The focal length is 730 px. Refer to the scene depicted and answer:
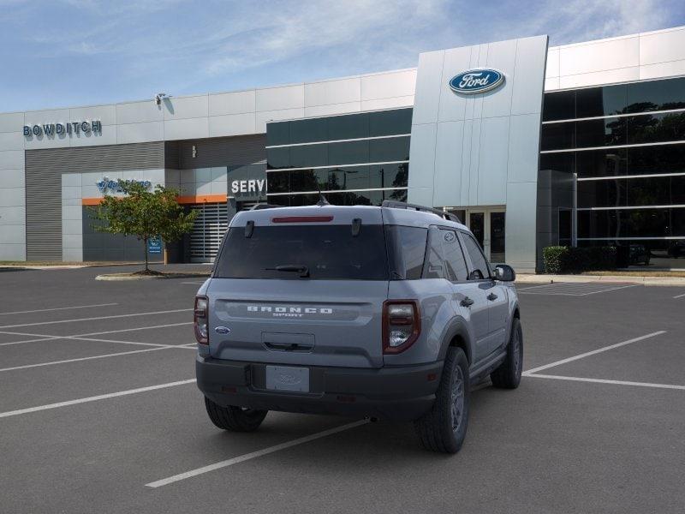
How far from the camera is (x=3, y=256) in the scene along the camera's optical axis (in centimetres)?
4888

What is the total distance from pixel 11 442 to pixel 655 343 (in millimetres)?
8788

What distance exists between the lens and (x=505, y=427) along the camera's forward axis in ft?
19.8

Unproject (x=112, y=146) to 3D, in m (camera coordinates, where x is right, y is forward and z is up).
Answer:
(-14.20, 45.19, 6.85)

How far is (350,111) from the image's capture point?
36.5m

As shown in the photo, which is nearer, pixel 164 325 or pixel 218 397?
pixel 218 397

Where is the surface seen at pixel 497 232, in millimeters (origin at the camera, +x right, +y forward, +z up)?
(6408, 30328, 1012)

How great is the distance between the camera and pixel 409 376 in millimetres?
4828

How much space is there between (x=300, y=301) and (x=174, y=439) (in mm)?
1669

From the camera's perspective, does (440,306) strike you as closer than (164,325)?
Yes

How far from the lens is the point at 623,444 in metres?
5.50

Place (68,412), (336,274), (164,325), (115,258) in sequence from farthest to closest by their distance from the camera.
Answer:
(115,258)
(164,325)
(68,412)
(336,274)

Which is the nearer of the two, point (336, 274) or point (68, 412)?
point (336, 274)

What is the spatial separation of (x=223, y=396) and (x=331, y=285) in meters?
1.12

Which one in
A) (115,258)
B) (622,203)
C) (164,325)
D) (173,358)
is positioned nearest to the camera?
(173,358)

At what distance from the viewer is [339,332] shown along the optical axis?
4895 millimetres

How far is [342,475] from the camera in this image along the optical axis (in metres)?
4.83

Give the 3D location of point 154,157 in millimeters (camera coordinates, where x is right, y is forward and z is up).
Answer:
(-11329, 44094, 6013)

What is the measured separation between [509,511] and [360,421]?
2261mm

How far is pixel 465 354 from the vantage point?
5719 millimetres

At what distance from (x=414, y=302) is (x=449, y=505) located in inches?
51.4

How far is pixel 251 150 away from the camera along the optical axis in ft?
138

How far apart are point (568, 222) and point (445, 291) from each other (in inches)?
1055
